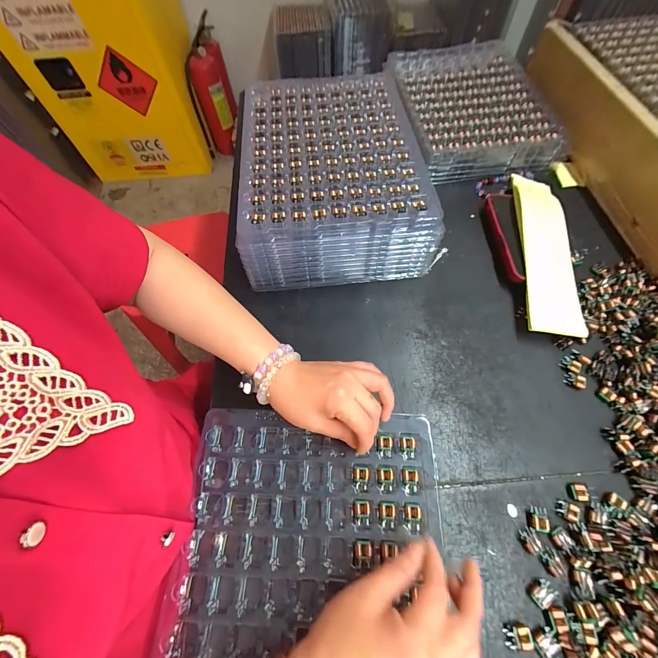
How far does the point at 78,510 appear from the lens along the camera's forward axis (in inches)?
6.65

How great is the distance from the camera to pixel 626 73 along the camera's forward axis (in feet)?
1.775

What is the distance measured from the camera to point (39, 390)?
0.164m

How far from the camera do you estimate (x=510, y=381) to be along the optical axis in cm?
35.4

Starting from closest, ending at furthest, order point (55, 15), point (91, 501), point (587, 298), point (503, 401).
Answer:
point (91, 501) < point (503, 401) < point (587, 298) < point (55, 15)

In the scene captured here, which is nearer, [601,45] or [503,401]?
[503,401]

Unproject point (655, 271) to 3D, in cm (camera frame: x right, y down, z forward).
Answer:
(43.1, -7.6, 39.9)

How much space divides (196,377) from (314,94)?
47.6 centimetres

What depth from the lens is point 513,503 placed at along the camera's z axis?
0.296 meters

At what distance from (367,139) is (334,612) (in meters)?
0.500

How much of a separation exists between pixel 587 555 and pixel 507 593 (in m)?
0.078

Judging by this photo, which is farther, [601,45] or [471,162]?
[601,45]

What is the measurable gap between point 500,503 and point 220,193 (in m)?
1.694

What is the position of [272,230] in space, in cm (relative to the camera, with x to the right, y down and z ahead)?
(-6.4, -11.2, 34.4)

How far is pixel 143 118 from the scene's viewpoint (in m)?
1.423

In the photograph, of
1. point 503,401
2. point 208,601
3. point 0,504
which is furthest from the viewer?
point 503,401

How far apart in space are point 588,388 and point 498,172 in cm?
36.1

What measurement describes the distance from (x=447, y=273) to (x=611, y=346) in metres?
0.209

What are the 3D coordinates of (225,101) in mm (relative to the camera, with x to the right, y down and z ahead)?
(-546, -1198, 1592)

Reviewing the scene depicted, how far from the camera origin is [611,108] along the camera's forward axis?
0.438 metres

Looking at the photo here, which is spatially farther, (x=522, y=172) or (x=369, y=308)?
(x=522, y=172)

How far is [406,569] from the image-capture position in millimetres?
222

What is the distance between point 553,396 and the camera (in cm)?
34.4
